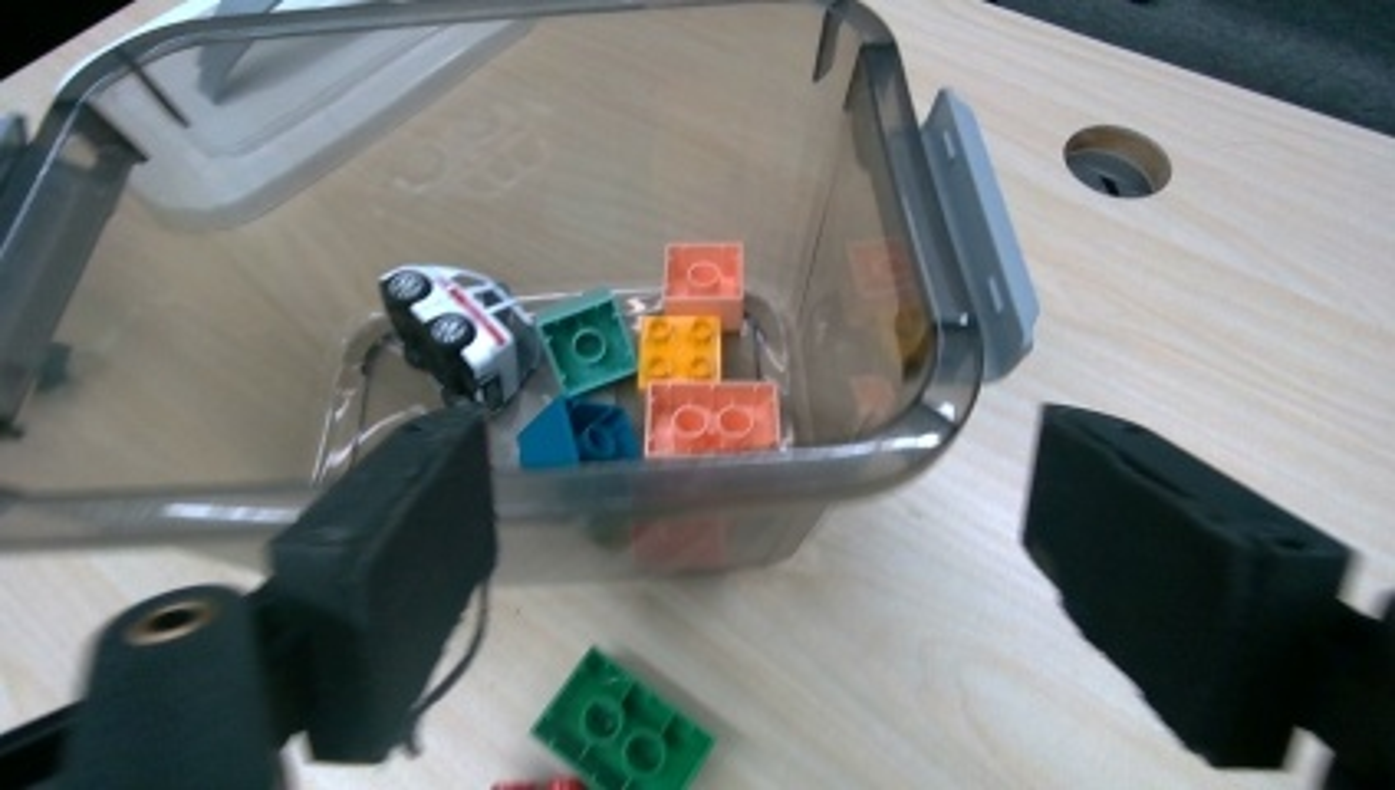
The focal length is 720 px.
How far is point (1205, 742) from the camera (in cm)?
6.7
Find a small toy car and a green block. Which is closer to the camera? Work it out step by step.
Small toy car: at (462, 324), depth ≈ 25.9 cm
Green block: at (623, 735), depth ≈ 21.9 cm
Compare the depths: 21.9 < 25.9
Closer to the camera: green block
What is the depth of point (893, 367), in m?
0.175
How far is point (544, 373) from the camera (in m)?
0.292
